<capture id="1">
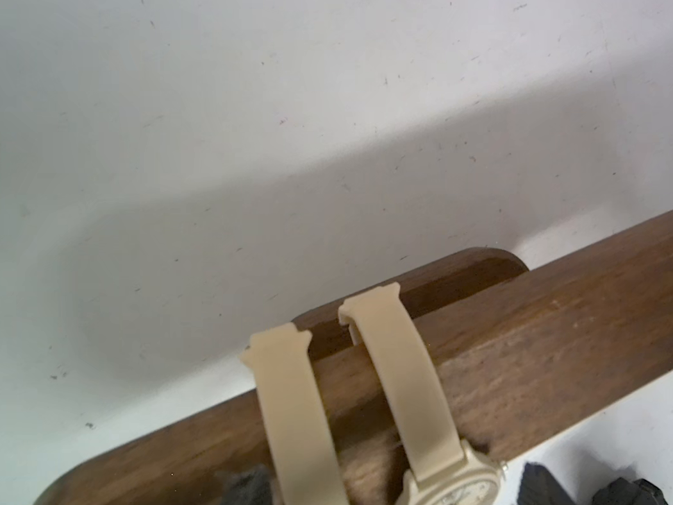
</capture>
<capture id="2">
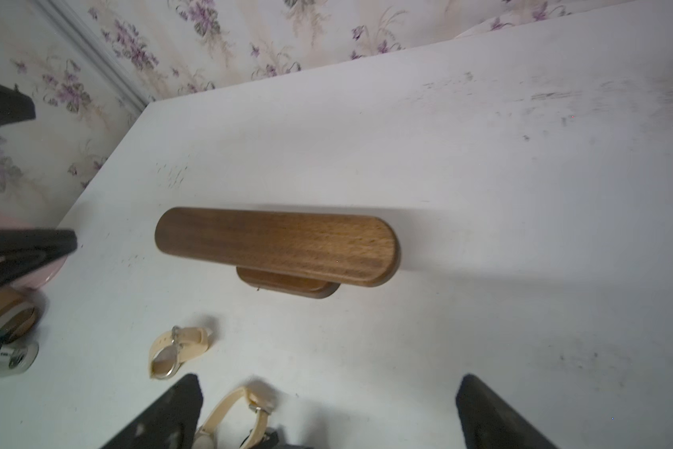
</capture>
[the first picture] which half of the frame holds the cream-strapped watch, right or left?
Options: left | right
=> right
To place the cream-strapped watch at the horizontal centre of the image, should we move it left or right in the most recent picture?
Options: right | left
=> right
